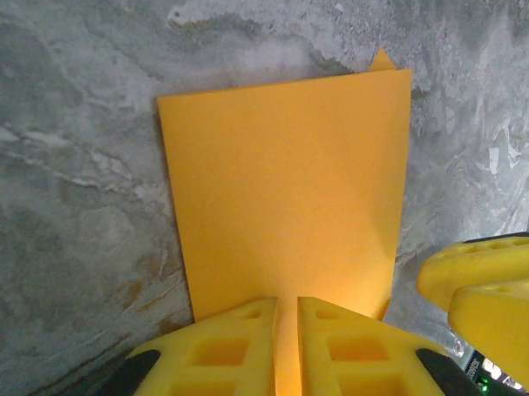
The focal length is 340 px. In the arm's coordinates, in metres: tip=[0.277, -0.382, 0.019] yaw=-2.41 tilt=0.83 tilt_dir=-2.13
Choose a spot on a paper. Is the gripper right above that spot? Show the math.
Paper: at (285, 188)
Going straight down, the gripper lands at: (271, 308)
Error right in the image ≈ 0.003 m
Error up in the image ≈ 0.035 m
Image right, in the arm's axes = (cos(yaw), sin(yaw)) = (cos(-2.41), sin(-2.41)) = (-0.744, -0.668)
Image up, in the arm's axes = (-sin(yaw), cos(yaw)) = (0.668, -0.744)
Move = error right * image right + error up * image up = 0.003 * (-0.744, -0.668) + 0.035 * (0.668, -0.744) = (0.021, -0.028) m
Goal = tip + move = (0.277, -0.382) + (0.021, -0.028) = (0.298, -0.410) m
Distance to move = sqrt(0.021^2 + (-0.028)^2) = 0.035 m
Lined up (within 0.02 m)? 0.035 >= 0.02, so no
